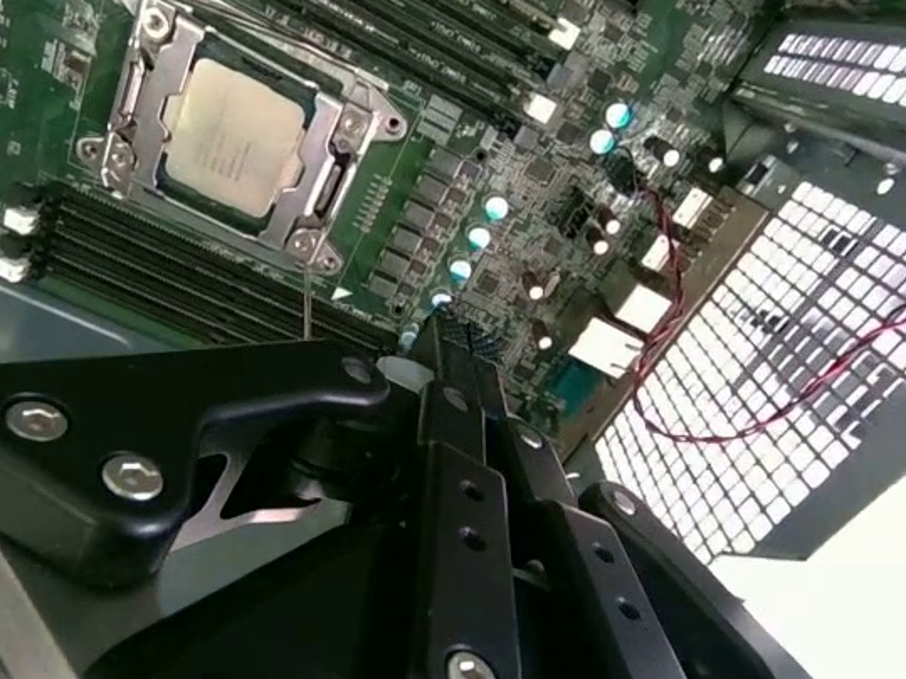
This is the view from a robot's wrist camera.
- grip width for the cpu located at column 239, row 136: 47 millimeters
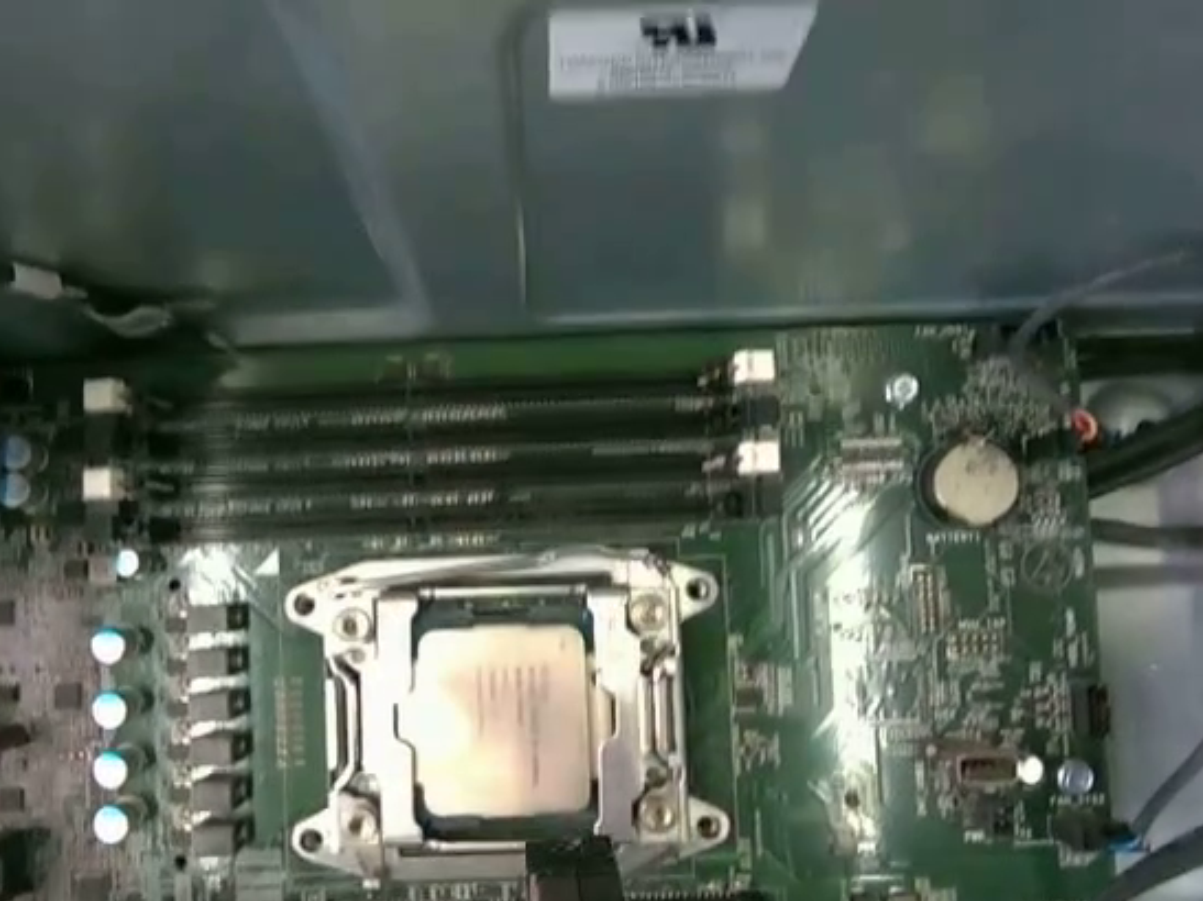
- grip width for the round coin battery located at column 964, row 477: 21 millimeters
